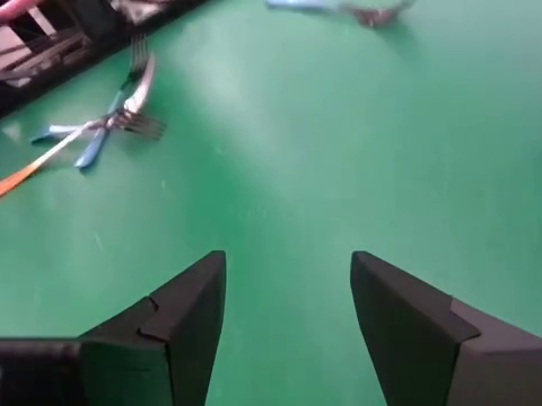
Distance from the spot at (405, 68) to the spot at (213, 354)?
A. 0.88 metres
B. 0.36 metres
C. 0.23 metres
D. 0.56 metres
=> C. 0.23 metres
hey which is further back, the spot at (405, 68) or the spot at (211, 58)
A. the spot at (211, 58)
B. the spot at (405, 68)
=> A. the spot at (211, 58)
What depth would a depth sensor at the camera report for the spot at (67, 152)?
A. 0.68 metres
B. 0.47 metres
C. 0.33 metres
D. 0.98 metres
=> C. 0.33 metres
